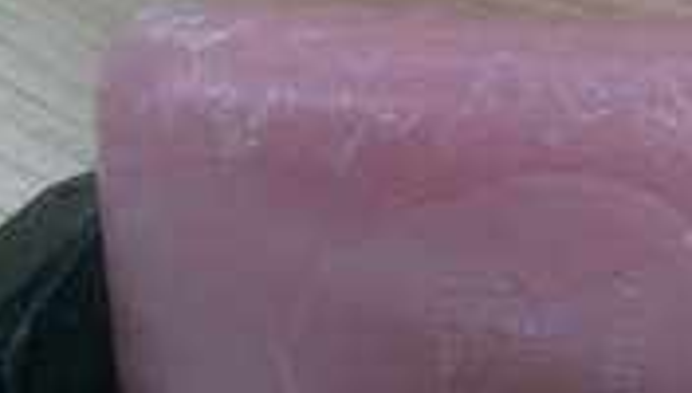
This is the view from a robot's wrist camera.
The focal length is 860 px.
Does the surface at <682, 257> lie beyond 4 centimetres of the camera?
Yep.
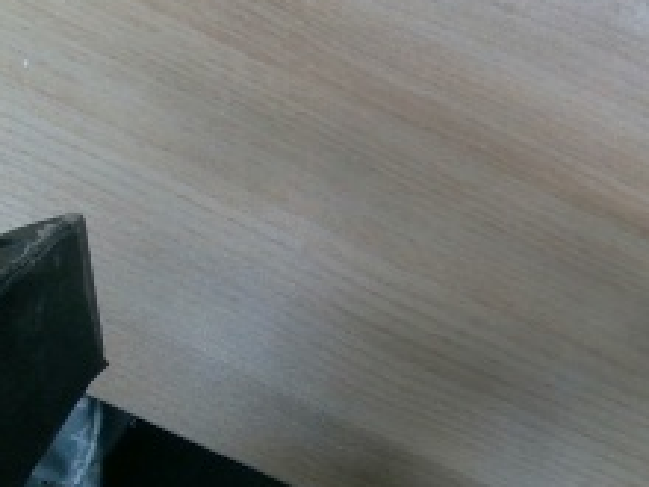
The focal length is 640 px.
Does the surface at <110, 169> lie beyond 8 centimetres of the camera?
Yep.
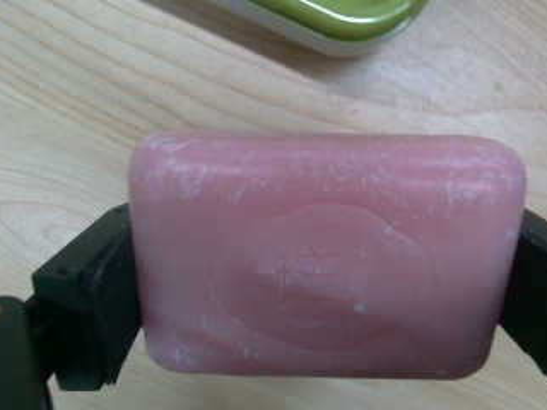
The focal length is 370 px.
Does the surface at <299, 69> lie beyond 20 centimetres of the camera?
Nope.
